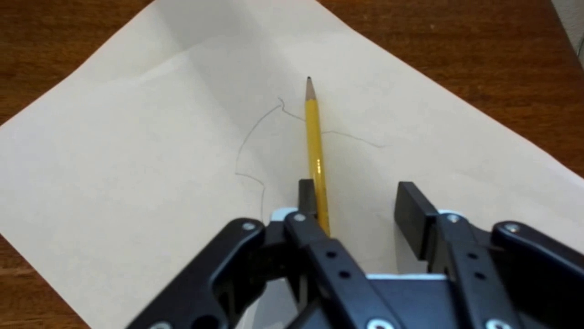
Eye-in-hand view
- Camera-wise, the yellow pencil or the spot at pixel [462, 52], which is closer?
- The yellow pencil.
- Looking at this photo, what's the depth of the spot at pixel [17, 300]?
- 154 millimeters.
